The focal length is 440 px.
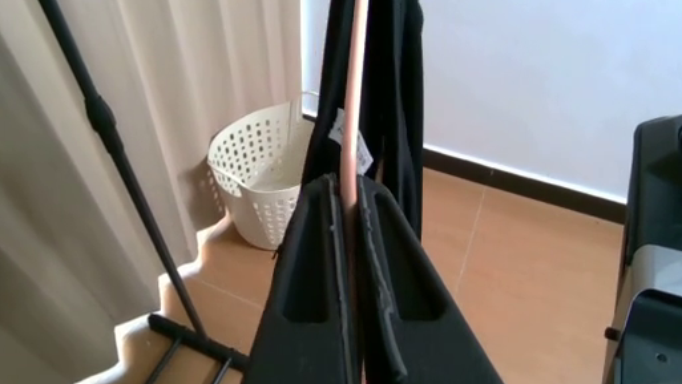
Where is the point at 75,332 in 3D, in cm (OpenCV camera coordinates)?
(-60.9, 32.3, 94.0)

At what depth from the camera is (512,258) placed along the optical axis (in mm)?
1435

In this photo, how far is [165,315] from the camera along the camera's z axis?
4.093 ft

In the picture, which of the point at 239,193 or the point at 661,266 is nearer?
the point at 661,266

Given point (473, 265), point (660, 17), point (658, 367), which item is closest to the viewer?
point (658, 367)

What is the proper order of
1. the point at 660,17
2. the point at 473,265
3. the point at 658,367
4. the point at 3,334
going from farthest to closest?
1. the point at 473,265
2. the point at 660,17
3. the point at 3,334
4. the point at 658,367

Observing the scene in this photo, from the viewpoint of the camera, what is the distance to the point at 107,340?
1.08 meters

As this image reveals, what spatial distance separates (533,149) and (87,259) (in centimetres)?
137.2

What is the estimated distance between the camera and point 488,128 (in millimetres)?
1511

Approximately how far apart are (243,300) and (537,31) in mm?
1140

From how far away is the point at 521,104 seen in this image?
4.605 ft

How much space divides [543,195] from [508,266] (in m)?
0.33

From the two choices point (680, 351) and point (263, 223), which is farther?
point (263, 223)

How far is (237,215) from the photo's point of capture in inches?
51.89

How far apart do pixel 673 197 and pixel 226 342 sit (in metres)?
1.09

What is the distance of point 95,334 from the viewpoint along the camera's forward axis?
3.355ft

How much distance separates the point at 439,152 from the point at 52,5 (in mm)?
1362

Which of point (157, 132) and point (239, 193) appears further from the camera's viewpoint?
point (239, 193)

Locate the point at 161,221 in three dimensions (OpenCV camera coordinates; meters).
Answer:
(-0.496, 0.080, 1.165)

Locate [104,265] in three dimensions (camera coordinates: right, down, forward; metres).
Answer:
(-0.575, 0.177, 1.009)

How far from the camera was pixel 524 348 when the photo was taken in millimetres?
1229

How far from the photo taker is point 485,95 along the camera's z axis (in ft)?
4.72

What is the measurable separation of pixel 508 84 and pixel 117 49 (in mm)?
1100
